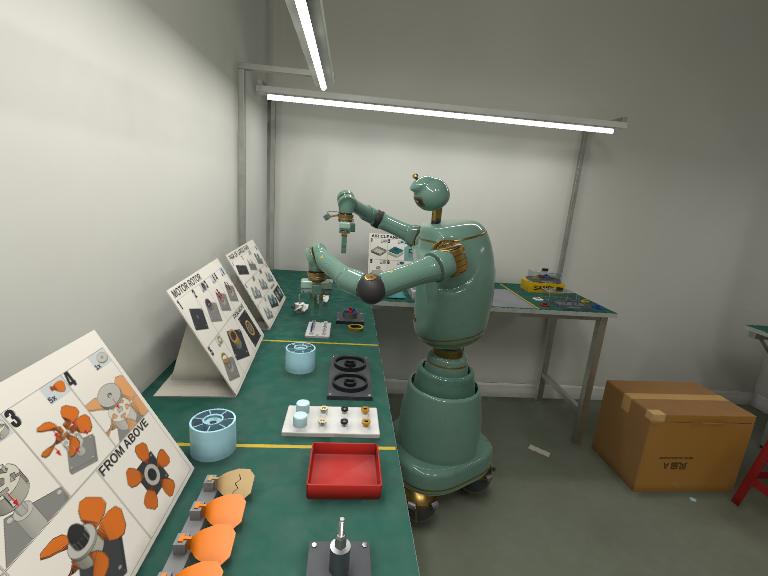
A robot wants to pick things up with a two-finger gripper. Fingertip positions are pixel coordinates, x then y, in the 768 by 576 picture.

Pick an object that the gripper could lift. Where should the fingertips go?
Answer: [[187, 437], [237, 429]]

